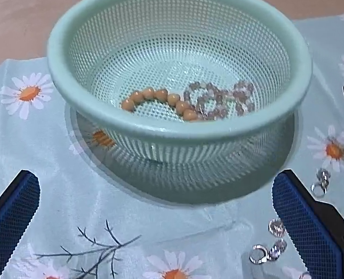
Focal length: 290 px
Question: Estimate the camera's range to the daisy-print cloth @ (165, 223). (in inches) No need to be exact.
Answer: 8 inches

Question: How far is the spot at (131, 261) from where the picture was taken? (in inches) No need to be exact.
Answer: 7 inches

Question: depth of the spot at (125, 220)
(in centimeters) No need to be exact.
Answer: 20 centimeters

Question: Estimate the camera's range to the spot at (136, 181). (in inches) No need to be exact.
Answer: 9 inches

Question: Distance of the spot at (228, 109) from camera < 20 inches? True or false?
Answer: true

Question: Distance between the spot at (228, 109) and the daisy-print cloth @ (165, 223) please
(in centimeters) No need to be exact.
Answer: 12 centimeters

